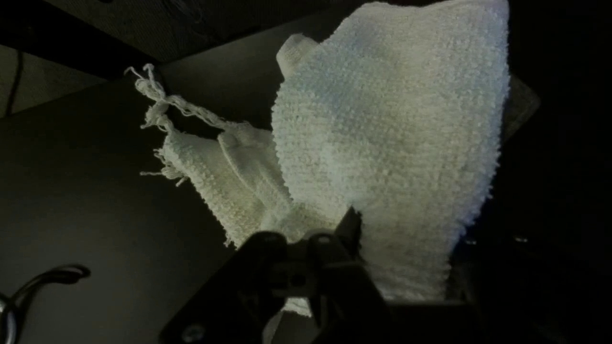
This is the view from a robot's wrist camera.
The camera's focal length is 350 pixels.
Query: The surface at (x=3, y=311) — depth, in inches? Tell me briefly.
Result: It's roughly 11.9 inches from the lens.
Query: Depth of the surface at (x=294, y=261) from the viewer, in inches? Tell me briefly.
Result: Close to 4.7 inches.
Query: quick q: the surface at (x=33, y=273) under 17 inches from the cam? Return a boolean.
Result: True
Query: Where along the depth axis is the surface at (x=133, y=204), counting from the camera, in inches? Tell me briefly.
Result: 11.4 inches.
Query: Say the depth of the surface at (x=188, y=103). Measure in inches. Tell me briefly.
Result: That's 10.8 inches.
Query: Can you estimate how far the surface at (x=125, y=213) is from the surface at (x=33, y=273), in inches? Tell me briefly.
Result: ~4.0 inches
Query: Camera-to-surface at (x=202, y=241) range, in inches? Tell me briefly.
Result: Close to 11.2 inches.
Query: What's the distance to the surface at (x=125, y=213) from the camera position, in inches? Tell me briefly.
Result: The depth is 11.4 inches.
